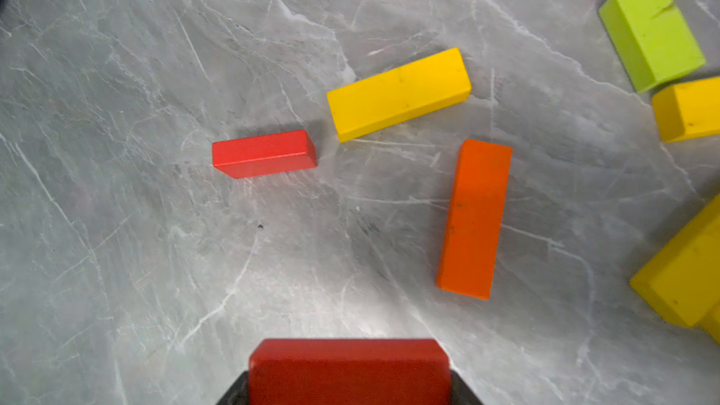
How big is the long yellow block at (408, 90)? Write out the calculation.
Physical size ≈ 8.9 cm
Edges: (333, 117), (466, 71)
Apparent size = √((466 − 333)² + (117 − 71)²) = 141 px
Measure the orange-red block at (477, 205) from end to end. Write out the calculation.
Physical size ≈ 8.8 cm
Edges: (462, 294), (488, 143)
Apparent size = √((488 − 462)² + (294 − 143)²) = 153 px
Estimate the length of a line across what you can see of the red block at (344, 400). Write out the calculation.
Physical size ≈ 5.8 cm
Edges: (249, 400), (449, 400)
Apparent size = 449 − 249 = 200 px
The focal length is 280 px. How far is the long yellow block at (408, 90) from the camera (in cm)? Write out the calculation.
Distance = focal length × physical size / apparent size = 280 × 8.9 / 141 = 17.7 cm
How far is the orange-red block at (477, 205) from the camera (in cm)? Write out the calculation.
Distance = focal length × physical size / apparent size = 280 × 8.8 / 153 = 16.1 cm
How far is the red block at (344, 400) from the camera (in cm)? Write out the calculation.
Distance = focal length × physical size / apparent size = 280 × 5.8 / 200 = 8.1 cm
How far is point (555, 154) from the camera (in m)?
0.18
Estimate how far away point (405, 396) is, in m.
0.08
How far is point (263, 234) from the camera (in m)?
0.20
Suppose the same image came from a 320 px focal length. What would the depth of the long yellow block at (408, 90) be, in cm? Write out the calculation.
Distance = focal length × physical size / apparent size = 320 × 8.9 / 141 = 20.2 cm
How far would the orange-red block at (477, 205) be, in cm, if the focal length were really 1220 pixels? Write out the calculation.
Distance = focal length × physical size / apparent size = 1220 × 8.8 / 153 = 70.2 cm
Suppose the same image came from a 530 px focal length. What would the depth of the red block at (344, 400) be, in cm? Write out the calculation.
Distance = focal length × physical size / apparent size = 530 × 5.8 / 200 = 15.4 cm
